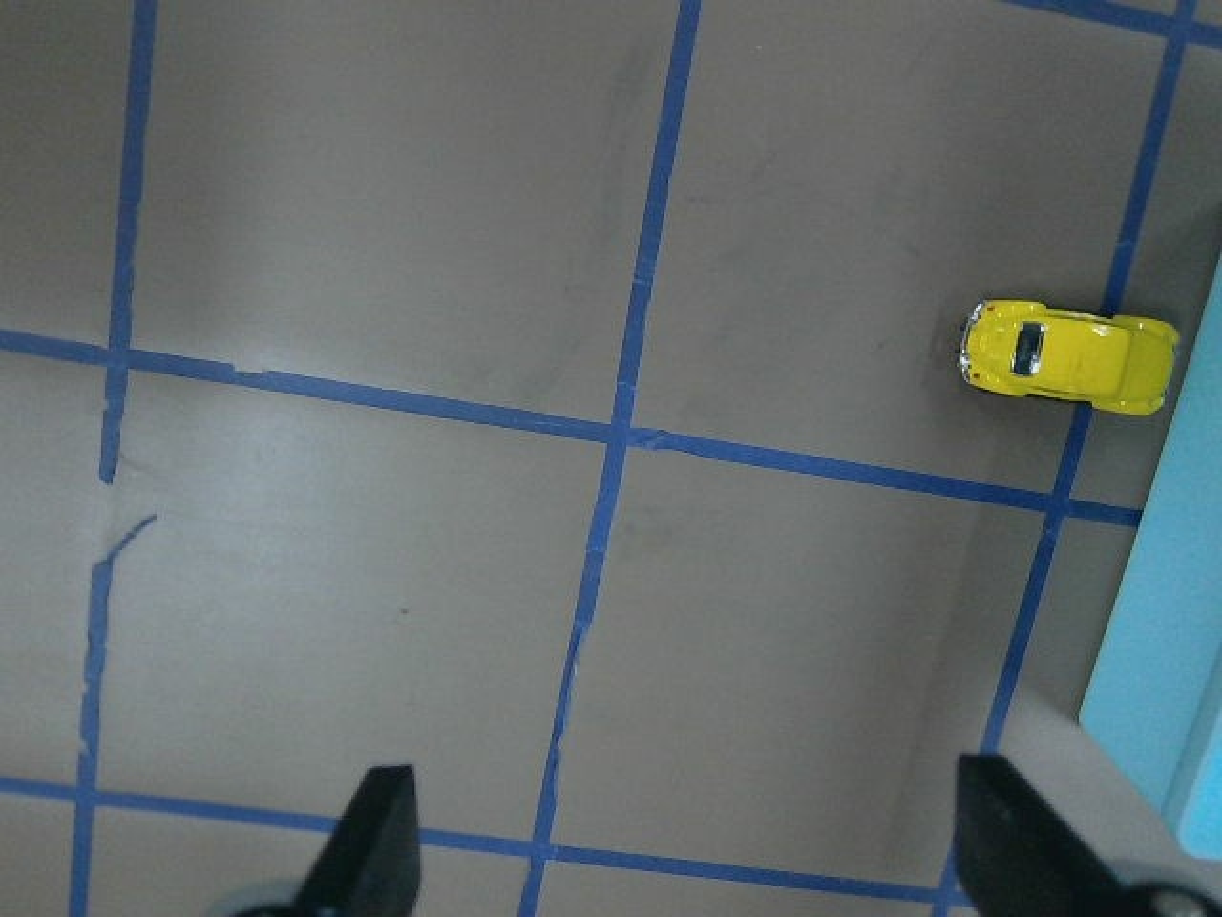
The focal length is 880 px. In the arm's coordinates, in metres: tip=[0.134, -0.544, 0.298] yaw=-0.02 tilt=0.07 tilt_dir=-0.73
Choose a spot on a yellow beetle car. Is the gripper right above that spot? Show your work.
Yellow beetle car: at (1020, 348)
Spot straight below the gripper: (609, 491)
Offset right in the picture: about 0.200 m
Offset up in the picture: about 0.071 m
Picture right, in the arm's axes = (cos(yaw), sin(yaw)) = (cos(-0.02), sin(-0.02)) = (1.000, -0.020)
Picture up, in the arm's axes = (-sin(yaw), cos(yaw)) = (0.020, 1.000)
Move = offset right * picture right + offset up * picture up = 0.200 * (1.000, -0.020) + 0.071 * (0.020, 1.000) = (0.201, 0.067) m
Target = tip + move = (0.134, -0.544) + (0.201, 0.067) = (0.335, -0.477) m
Length of the move = sqrt(0.201^2 + 0.067^2) = 0.212 m
Lined up (within 0.02 m)? 0.212 >= 0.02, so no
